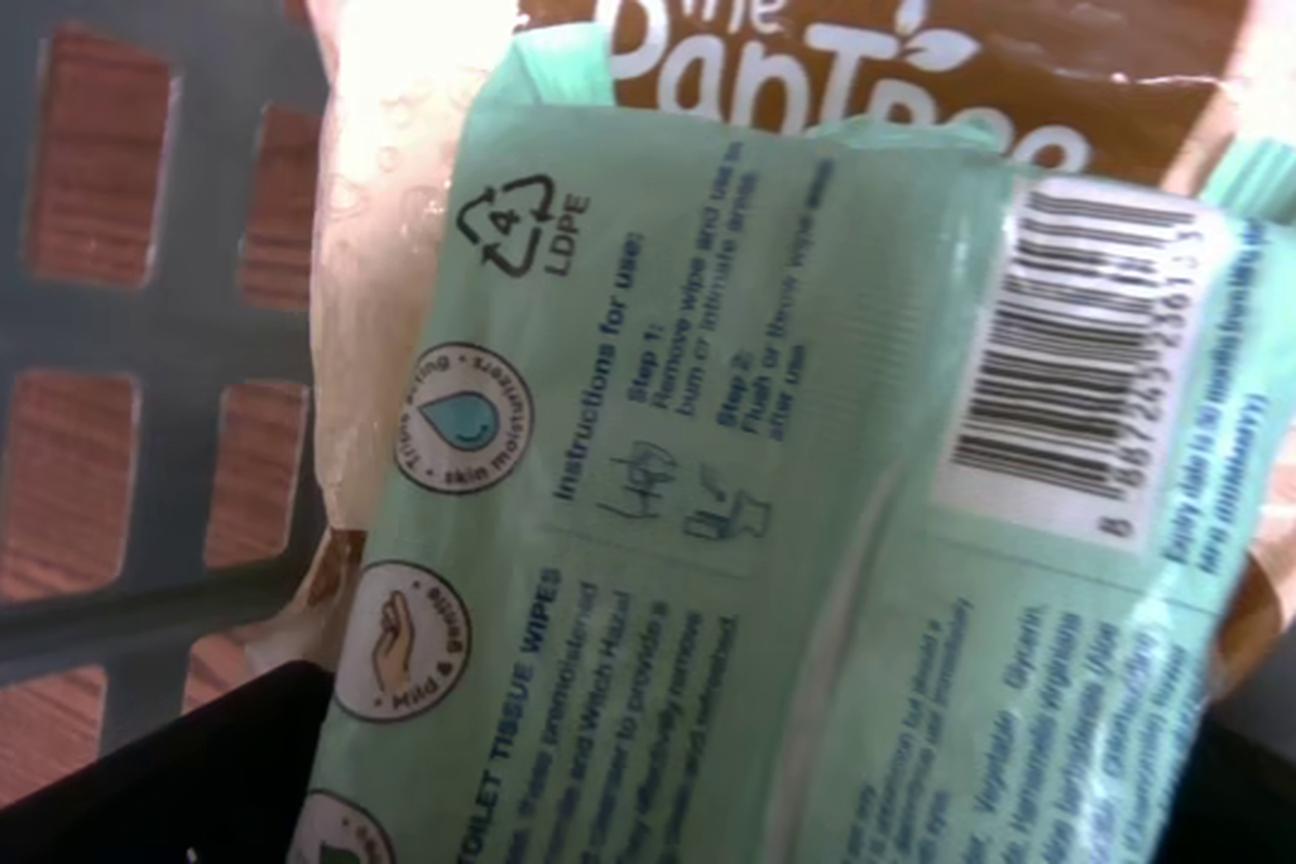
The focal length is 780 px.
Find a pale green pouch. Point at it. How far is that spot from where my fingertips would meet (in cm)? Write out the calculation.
Where the fingertips would meet: pixel (700, 709), depth ≈ 9.5 cm
Pale green pouch: pixel (858, 380), depth ≈ 6.5 cm
Forward = object depth − fingertip depth = 6.5 − 9.5 = -3.0 cm
Right of the fingertips ≈ 1.3 cm
Down from the fingertips ≈ -3.8 cm
Distance = √(forward² + right² + down²) = √((-3.0)² + 1.3² + (-3.8)²) = 5.0 cm
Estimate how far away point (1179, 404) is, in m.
0.061
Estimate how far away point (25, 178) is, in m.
0.081
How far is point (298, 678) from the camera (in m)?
0.079
